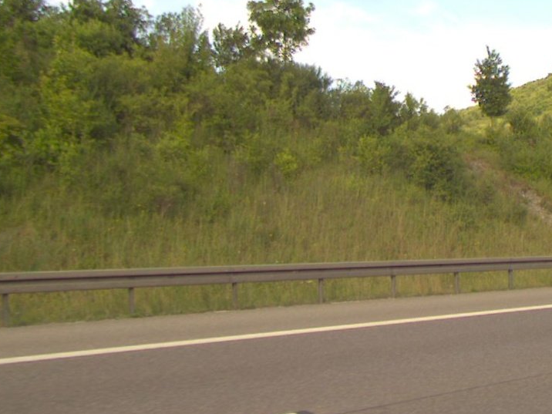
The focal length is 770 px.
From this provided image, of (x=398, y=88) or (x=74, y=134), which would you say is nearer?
(x=74, y=134)

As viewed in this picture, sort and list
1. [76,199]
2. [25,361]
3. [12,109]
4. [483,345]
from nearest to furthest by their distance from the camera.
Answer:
[25,361]
[483,345]
[76,199]
[12,109]

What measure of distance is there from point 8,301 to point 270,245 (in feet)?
29.1

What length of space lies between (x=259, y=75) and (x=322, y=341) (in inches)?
932

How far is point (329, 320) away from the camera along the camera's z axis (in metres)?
11.7

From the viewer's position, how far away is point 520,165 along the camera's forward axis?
35.6 metres

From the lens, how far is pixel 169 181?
67.1 ft

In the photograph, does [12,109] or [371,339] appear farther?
[12,109]

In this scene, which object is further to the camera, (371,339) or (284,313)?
(284,313)

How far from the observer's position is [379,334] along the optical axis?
1018 cm

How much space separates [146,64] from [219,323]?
18.2m

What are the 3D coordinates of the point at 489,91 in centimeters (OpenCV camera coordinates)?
(1189, -620, 4156)

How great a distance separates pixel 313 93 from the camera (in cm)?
3344

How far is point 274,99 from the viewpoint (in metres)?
31.1

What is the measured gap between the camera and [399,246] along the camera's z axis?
22959 mm

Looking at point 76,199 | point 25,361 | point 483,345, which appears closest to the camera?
point 25,361

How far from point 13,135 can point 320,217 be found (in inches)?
344

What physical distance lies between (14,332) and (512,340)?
6598 mm

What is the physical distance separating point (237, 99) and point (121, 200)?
791cm

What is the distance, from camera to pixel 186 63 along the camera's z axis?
3050 cm

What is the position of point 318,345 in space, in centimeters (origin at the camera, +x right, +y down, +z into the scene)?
(53, 162, 931)

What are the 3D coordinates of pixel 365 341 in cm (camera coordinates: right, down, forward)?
(113, 163, 955)

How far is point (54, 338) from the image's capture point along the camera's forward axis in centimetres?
1013
